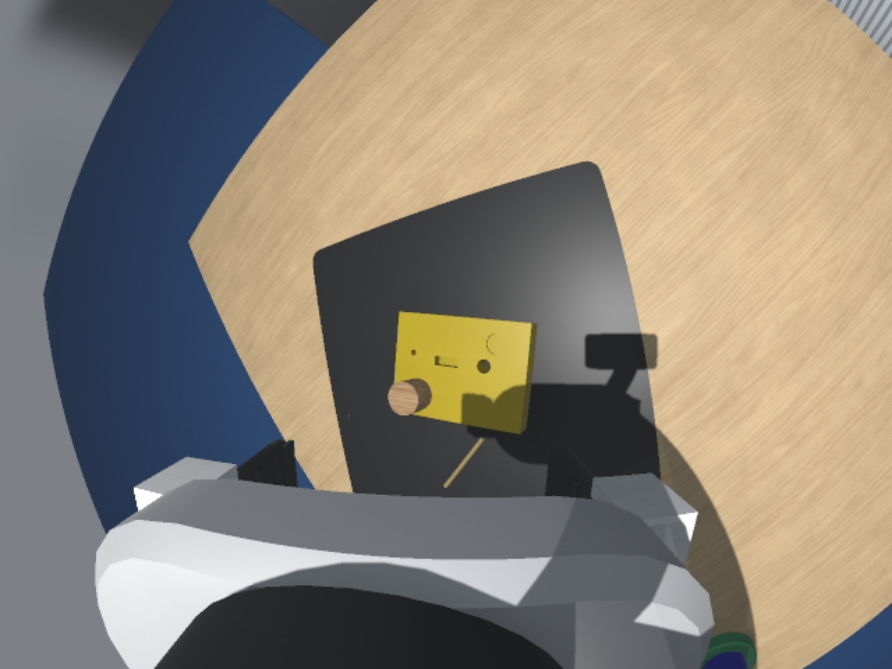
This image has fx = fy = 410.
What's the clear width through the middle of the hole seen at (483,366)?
1.5 centimeters
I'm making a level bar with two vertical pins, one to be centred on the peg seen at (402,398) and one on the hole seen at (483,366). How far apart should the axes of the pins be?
8.4 centimeters
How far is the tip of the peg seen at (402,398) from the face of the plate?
3.2 centimeters
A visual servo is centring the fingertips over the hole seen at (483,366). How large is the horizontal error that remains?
7.2 centimeters
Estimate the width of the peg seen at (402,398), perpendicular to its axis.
3.6 centimeters
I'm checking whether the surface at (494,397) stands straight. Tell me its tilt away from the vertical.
90°
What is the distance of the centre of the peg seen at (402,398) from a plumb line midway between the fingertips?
14.9 centimeters
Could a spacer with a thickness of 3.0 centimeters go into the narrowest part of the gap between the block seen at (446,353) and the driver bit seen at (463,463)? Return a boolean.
false
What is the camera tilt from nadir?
24°
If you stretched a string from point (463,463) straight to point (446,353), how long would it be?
13.1 centimeters
